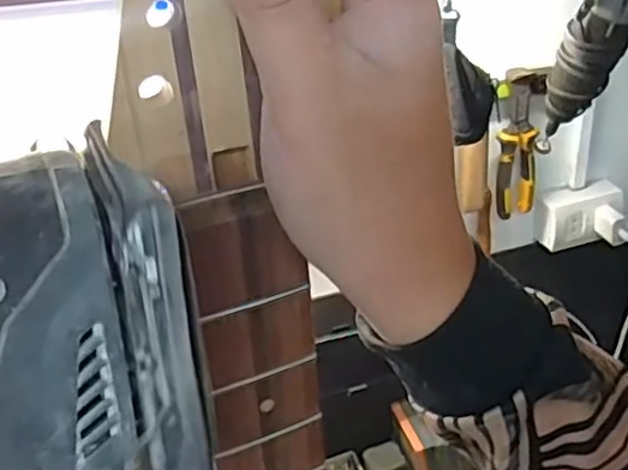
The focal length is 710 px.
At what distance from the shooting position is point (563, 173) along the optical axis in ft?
3.299

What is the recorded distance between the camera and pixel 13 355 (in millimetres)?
210

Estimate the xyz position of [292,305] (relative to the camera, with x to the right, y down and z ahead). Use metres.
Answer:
(-0.007, 0.025, 0.267)

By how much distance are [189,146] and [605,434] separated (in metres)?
0.189

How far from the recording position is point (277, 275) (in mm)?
259

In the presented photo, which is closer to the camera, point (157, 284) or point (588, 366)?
point (157, 284)

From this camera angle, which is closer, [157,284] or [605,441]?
[157,284]

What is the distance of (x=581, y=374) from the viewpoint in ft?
0.876

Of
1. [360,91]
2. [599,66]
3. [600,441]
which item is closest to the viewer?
[360,91]

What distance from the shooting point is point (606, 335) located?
3.427 feet

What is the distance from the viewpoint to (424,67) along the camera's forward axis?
0.218 meters

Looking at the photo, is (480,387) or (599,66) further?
(599,66)

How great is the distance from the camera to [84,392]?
0.731 ft

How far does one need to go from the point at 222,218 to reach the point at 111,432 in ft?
0.242

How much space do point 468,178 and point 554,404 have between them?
661 mm

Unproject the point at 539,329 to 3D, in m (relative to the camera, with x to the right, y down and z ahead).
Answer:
(0.086, 0.036, 0.269)

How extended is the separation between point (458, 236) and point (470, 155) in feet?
2.210

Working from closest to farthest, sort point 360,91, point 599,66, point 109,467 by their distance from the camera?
point 360,91
point 109,467
point 599,66

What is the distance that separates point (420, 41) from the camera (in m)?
0.217

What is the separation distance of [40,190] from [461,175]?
73.9 cm

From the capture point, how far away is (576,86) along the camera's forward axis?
29.05 inches

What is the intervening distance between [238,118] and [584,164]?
86.7cm

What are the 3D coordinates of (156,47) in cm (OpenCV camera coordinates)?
(-4.7, -5.7, 21.3)
